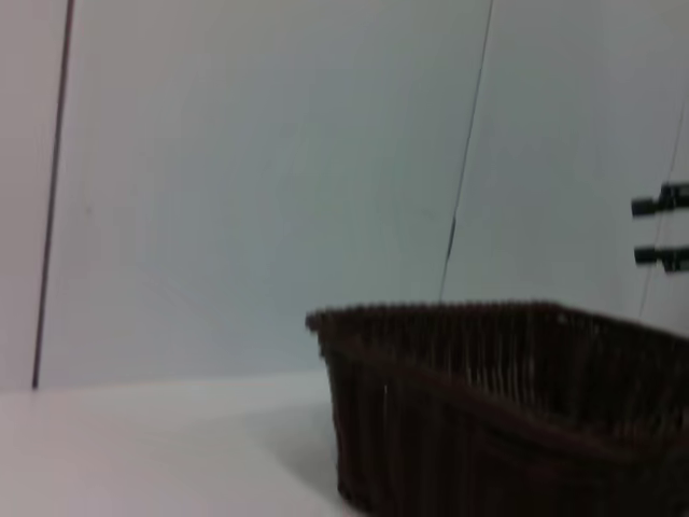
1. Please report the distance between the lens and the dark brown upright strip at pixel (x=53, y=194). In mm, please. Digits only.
454
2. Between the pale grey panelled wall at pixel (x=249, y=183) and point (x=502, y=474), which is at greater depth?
pale grey panelled wall at pixel (x=249, y=183)
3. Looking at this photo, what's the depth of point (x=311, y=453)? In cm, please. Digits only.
47.4
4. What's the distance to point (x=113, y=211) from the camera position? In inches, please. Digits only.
18.9
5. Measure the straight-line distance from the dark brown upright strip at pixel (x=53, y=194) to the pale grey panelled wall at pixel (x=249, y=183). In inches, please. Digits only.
5.8
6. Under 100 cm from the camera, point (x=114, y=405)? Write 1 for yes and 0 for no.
1
